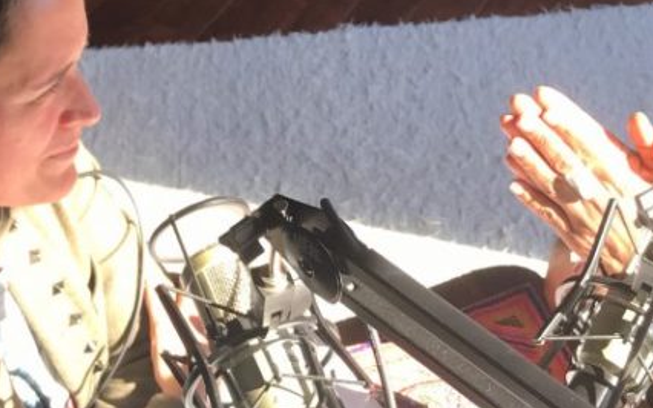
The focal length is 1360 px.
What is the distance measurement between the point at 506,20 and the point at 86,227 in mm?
1952

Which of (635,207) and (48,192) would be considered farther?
(48,192)

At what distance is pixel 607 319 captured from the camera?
86 cm

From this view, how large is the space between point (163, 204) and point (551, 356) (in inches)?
77.1

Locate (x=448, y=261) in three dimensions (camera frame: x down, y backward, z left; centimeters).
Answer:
(11, -270, -24)

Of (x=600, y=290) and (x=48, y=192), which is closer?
(x=600, y=290)

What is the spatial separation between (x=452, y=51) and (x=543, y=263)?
0.71 meters

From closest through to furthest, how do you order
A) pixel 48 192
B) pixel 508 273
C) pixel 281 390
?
pixel 281 390
pixel 48 192
pixel 508 273

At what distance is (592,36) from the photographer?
3240 millimetres

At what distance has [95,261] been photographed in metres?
1.54

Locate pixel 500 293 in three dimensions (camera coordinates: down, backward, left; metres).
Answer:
(0.10, -1.52, -0.20)

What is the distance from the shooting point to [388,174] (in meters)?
2.89

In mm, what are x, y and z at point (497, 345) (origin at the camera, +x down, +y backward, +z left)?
(75, -717, -91)

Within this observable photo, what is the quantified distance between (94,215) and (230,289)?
2.19ft

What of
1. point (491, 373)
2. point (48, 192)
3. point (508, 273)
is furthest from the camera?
point (508, 273)

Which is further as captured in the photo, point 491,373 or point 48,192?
point 48,192

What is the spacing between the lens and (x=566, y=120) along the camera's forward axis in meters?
1.17

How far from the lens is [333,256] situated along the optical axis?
0.79 meters

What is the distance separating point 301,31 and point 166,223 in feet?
7.59

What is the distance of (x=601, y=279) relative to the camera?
88cm

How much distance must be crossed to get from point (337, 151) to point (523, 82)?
0.49 m

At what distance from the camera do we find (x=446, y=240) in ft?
9.02

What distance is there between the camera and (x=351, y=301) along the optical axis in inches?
30.2
